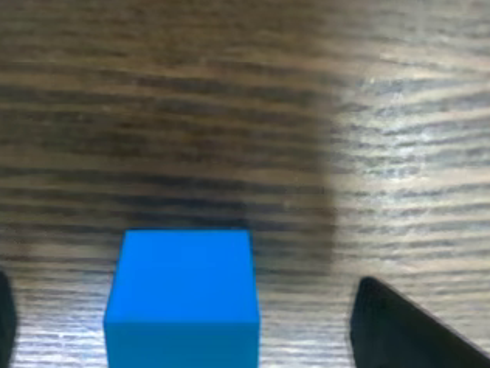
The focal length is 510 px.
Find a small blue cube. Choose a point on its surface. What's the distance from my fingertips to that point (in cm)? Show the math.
Where the fingertips would meet: pixel (184, 299), depth ≈ 9.8 cm
Small blue cube: pixel (183, 315), depth ≈ 8.2 cm
Ahead = object depth - fingertip depth = 8.2 - 9.8 = -1.6 cm
Right of the fingertips ≈ 0.0 cm
Down from the fingertips ≈ -0.2 cm
Total distance = √(ahead² + right² + down²) = √((-1.6)² + 0.0² + (-0.2)²) = 1.6 cm
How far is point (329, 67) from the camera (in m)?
0.091
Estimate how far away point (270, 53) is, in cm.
9.0
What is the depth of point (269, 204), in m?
0.102
